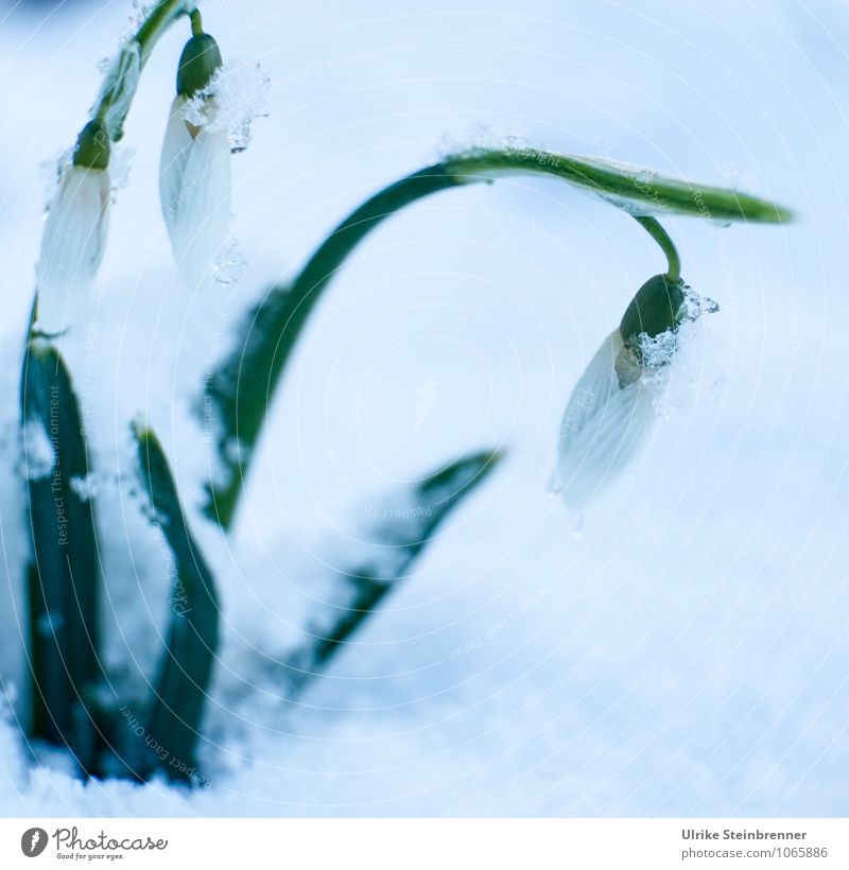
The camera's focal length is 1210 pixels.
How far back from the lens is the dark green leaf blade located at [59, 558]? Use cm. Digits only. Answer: 11.1
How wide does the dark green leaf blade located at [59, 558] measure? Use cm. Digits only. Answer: 0.6
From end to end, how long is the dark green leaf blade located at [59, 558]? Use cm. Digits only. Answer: 3.9
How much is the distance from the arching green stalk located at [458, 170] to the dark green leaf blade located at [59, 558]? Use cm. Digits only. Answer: 5.1
